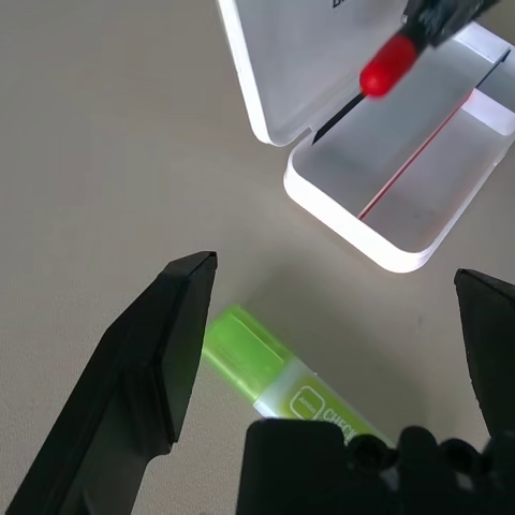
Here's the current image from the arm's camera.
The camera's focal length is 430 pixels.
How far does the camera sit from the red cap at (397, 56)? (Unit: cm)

12.6 centimetres

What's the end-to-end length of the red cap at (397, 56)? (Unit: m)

0.020 metres

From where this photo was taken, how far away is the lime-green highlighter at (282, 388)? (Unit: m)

0.163 metres

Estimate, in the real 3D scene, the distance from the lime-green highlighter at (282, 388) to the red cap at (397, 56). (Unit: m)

0.122 metres

